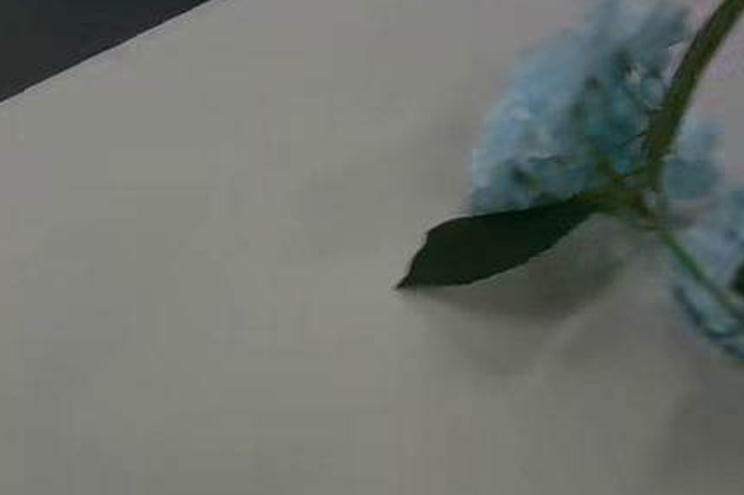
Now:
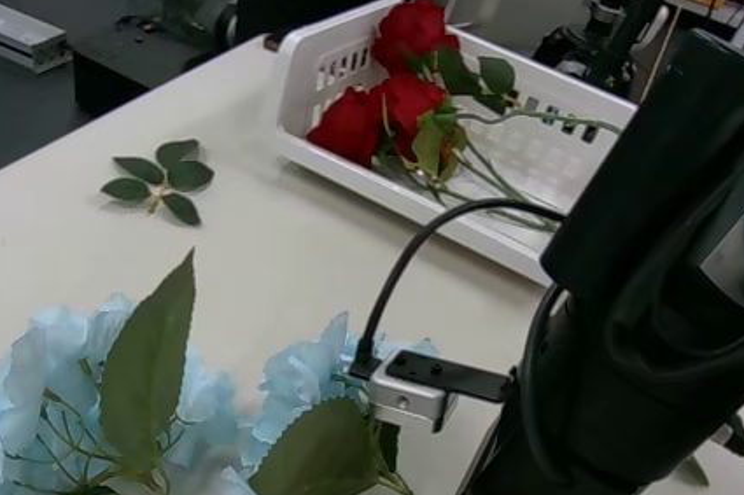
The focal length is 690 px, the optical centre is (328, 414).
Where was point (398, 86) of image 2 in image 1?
out of view
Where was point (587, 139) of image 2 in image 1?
out of view
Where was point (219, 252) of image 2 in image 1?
hidden
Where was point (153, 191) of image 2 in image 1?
out of view
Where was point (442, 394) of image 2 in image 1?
out of view
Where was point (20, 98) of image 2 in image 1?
out of view
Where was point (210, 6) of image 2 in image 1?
out of view
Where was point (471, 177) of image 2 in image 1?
out of view
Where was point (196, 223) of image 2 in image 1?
out of view
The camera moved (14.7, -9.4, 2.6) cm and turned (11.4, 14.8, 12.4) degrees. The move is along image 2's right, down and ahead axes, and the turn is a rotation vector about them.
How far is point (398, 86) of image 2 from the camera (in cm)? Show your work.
In image 1: out of view, so can't triangulate
Depth by eye: about 70.2 cm
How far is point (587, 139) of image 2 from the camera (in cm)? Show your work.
In image 1: out of view, so can't triangulate
Depth by eye: about 77.8 cm
